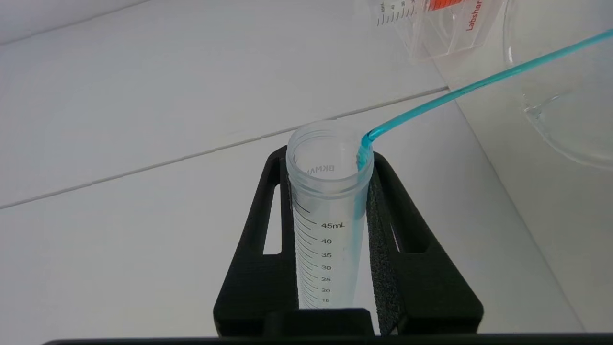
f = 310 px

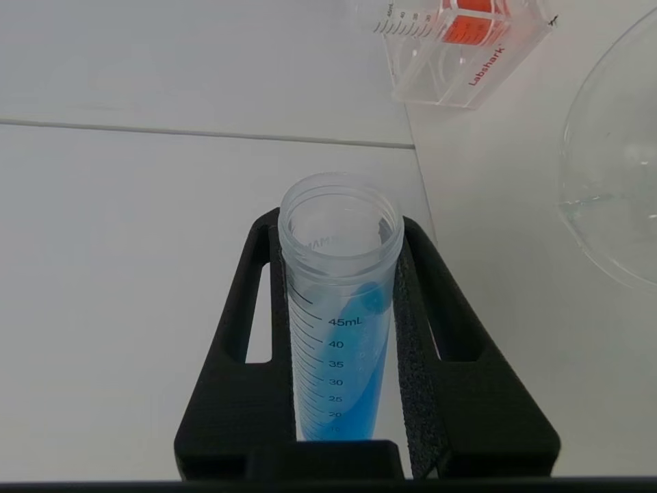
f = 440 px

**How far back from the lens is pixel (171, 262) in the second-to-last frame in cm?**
Roughly 37.7 centimetres from the viewpoint.

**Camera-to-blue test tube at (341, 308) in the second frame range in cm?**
Roughly 11.4 centimetres.

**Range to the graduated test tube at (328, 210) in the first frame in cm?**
About 11.2 centimetres from the camera.

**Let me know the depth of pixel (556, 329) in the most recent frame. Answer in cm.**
It's roughly 30.8 centimetres from the lens.

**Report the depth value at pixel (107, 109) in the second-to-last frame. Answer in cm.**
It's roughly 50.6 centimetres from the lens.

